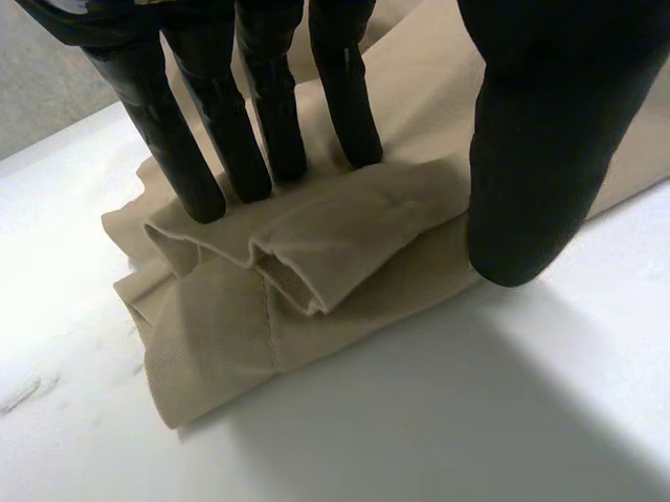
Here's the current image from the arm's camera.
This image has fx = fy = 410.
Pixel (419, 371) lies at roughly 0.119 meters from the camera.
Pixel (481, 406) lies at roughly 0.108 meters from the camera.
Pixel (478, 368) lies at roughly 0.115 meters from the camera.
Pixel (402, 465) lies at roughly 0.103 meters from the camera.
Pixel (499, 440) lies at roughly 0.102 meters from the camera.
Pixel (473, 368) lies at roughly 0.115 meters from the camera.
